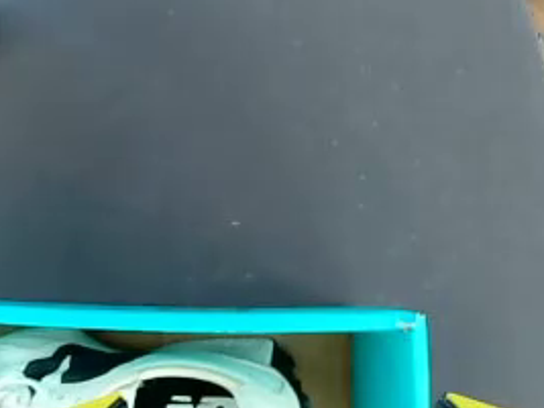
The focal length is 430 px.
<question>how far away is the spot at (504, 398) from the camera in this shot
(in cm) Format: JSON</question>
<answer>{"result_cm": 30.8}</answer>
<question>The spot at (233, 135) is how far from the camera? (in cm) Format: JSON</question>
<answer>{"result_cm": 35.2}</answer>
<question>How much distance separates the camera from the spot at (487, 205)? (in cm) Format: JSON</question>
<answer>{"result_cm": 34.6}</answer>
